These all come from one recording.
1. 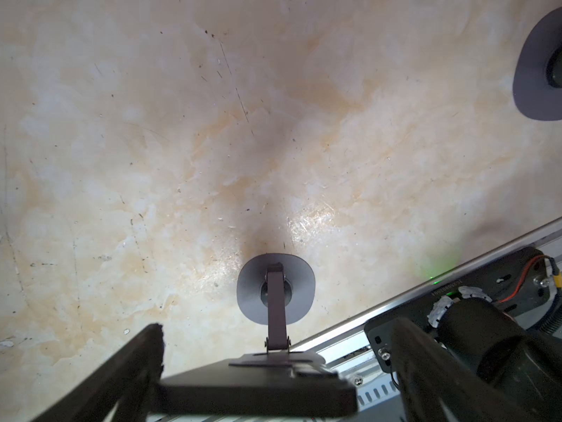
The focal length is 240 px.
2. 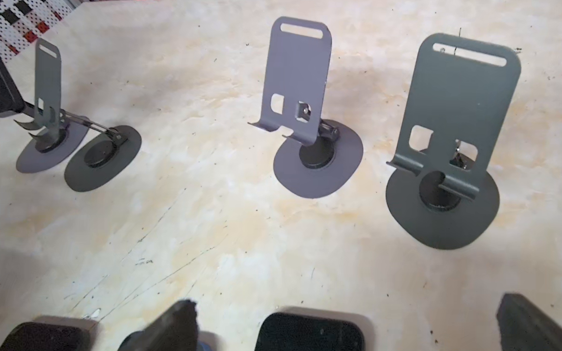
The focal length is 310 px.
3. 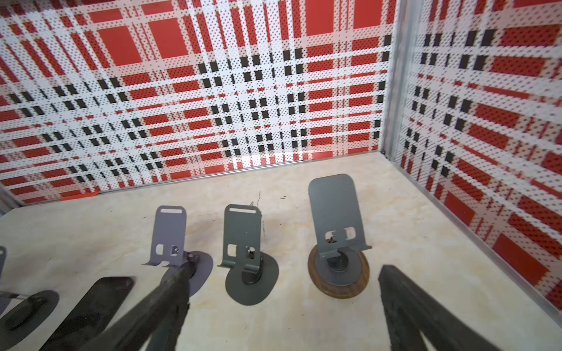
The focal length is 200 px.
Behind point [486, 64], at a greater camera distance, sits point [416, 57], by 15.3 centimetres.
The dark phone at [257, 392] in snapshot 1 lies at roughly 7.4 centimetres from the camera.
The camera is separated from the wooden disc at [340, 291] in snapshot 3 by 27.7 centimetres.
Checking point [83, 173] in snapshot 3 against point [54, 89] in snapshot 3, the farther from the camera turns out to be point [83, 173] in snapshot 3.
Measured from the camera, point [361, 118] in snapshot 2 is 30.3 centimetres away.
